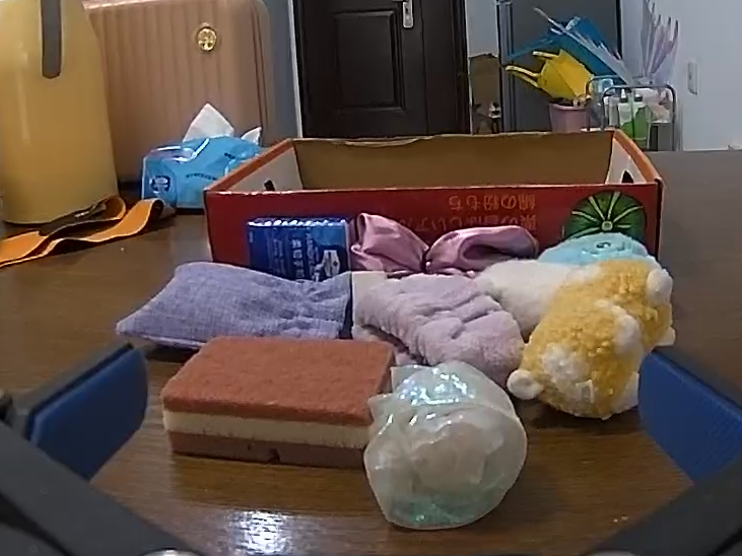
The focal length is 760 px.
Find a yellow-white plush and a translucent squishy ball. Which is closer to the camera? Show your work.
Yellow-white plush: at (598, 335), depth ≈ 33.1 cm
Translucent squishy ball: at (446, 446), depth ≈ 26.0 cm
Comparison: 26.0 < 33.1
Closer: translucent squishy ball
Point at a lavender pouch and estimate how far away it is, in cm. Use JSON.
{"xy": [232, 304], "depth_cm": 43.0}
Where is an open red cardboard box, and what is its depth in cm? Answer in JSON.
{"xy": [435, 218], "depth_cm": 52.7}
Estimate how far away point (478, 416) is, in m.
0.268
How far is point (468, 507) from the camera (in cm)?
26.5
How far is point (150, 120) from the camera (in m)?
0.888
